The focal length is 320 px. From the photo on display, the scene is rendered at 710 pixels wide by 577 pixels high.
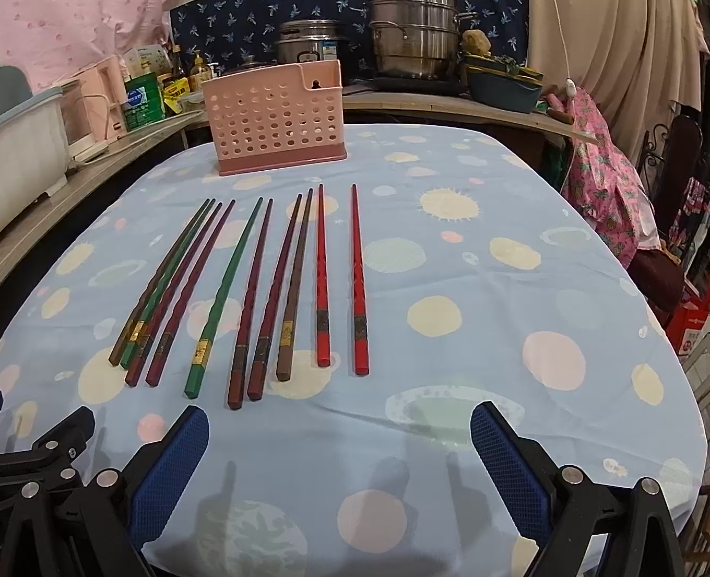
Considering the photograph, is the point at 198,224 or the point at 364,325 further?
the point at 198,224

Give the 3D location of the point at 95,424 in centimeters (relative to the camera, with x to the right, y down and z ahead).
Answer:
(-14.9, 7.4, 12.8)

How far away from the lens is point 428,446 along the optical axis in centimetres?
13.8

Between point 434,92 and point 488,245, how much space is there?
794 millimetres

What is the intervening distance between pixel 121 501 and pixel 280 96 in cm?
43.2

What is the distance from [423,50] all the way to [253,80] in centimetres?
65.7

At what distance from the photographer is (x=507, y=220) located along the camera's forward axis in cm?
29.2

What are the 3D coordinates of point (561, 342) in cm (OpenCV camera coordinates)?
(13.6, 3.2, 17.9)

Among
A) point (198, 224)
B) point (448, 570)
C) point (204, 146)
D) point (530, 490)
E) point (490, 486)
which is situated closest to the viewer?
point (530, 490)

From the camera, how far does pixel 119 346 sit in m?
0.187

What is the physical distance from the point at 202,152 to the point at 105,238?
30.3 cm

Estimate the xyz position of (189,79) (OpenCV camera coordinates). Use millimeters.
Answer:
(-597, -800, 902)

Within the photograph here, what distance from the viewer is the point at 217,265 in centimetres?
25.5

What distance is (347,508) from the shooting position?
0.381 ft

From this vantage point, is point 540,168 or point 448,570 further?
point 540,168

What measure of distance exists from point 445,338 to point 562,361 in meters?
0.079

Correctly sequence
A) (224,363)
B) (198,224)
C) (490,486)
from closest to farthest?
(490,486), (224,363), (198,224)

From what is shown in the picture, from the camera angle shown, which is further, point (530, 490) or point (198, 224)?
point (198, 224)

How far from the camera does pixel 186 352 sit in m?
0.186

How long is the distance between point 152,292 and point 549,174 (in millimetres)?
1064

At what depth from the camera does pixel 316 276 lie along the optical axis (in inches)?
9.29

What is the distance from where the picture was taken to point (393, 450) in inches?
5.41

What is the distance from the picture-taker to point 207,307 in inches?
8.53
